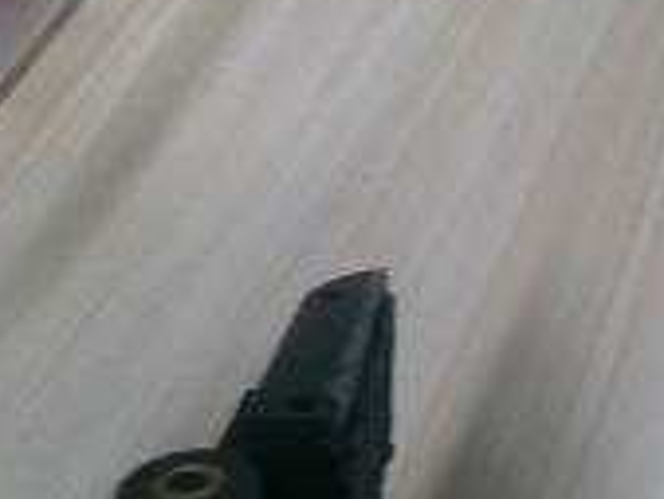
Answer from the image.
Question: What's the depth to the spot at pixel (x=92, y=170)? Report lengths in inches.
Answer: Close to 6.4 inches.

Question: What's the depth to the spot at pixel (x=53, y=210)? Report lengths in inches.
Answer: Close to 6.3 inches.

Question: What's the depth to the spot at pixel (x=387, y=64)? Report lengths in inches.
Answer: Close to 6.8 inches.

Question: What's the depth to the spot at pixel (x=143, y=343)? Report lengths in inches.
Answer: Close to 5.9 inches.

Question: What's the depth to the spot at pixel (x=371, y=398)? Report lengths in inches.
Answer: Close to 3.5 inches.

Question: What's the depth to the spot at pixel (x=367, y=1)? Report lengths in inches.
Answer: Close to 7.1 inches.

